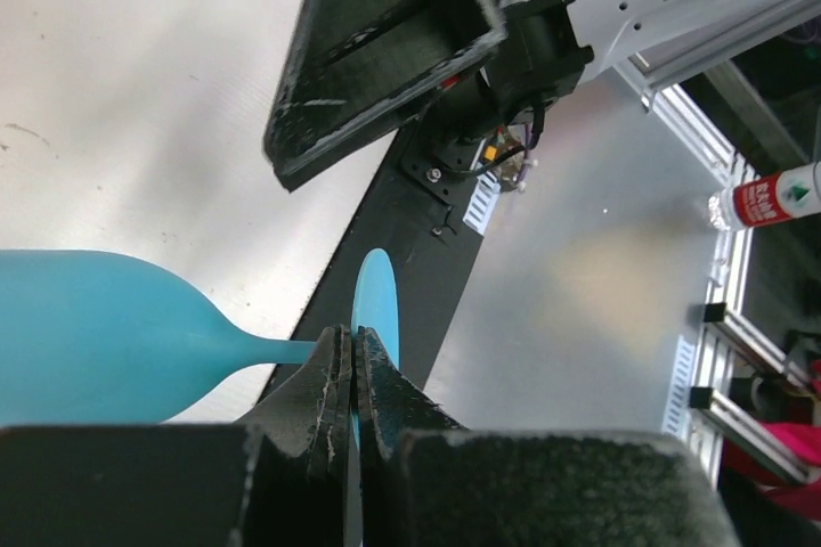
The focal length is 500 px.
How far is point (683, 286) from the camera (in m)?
0.67
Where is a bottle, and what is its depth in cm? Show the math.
Position in the image: (791, 194)
Opposite edges: (770, 176), (781, 221)
Size in pixels = √((781 - 770)² + (221 - 176)²) = 46 px
Real size ≈ 6.4 cm
Distance from the camera = focal length × real size / size in pixels = 500 × 6.4 / 46 = 69.6 cm
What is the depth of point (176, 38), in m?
0.39
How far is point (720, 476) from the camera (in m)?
0.72
